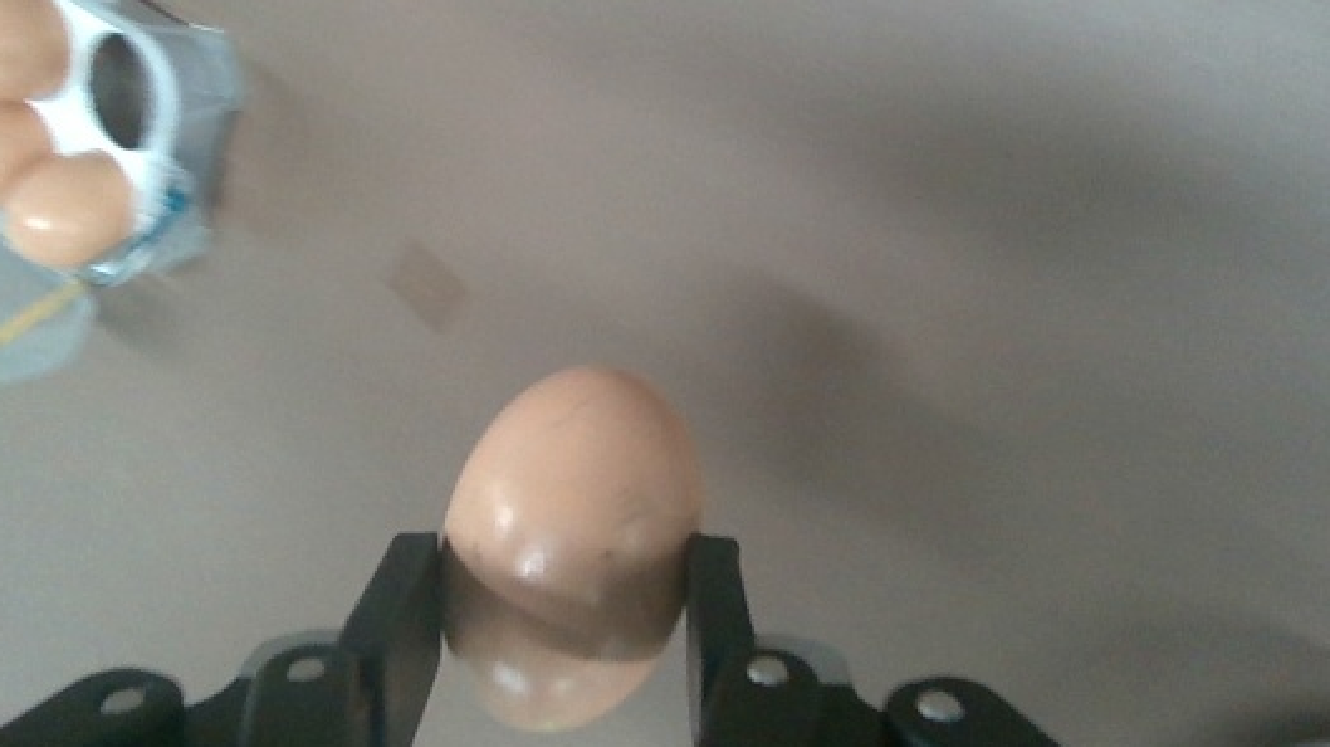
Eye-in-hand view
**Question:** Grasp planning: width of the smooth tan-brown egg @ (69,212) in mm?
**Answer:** Probably around 44 mm.

